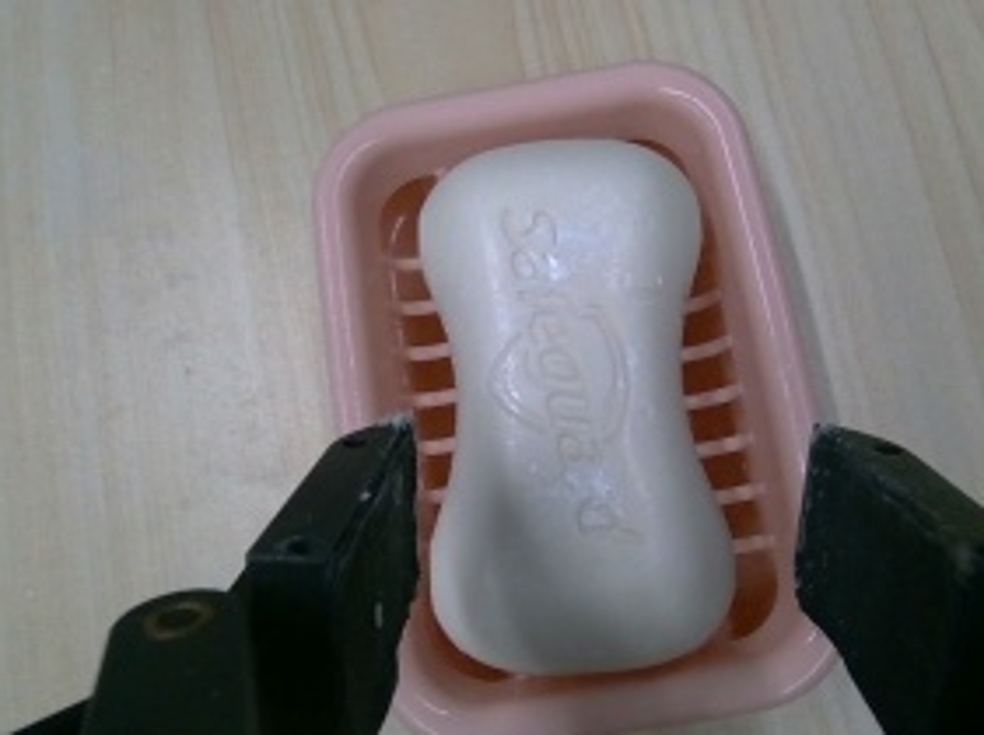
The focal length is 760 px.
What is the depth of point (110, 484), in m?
0.17
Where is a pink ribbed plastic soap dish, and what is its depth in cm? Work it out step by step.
Location: (481, 708)
Edges: (515, 85), (632, 729)
Apparent span = sqrt((632 - 515)^2 + (729 - 85)^2) = 655 px
Physical span: about 12.0 cm
Depth = focal length * physical span / apparent span = 760 * 12.0 / 655 = 13.9 cm
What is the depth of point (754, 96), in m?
0.18
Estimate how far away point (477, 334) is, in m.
0.13
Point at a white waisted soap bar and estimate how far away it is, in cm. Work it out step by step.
Location: (579, 537)
Edges: (557, 141), (588, 668)
Apparent span = sqrt((588 - 557)^2 + (668 - 141)^2) = 528 px
Physical span: about 9.0 cm
Depth = focal length * physical span / apparent span = 760 * 9.0 / 528 = 13.0 cm
